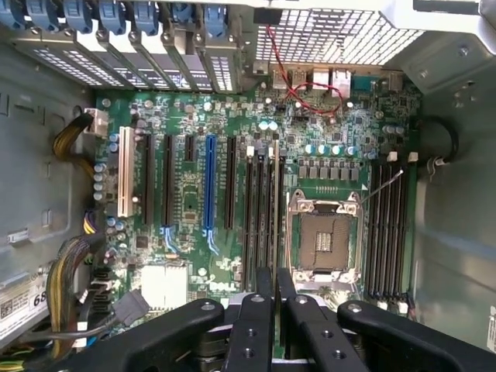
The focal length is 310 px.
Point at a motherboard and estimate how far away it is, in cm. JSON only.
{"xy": [218, 187], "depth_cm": 30.2}
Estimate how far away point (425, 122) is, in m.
0.290
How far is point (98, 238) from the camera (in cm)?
24.3
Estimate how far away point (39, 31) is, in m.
0.187
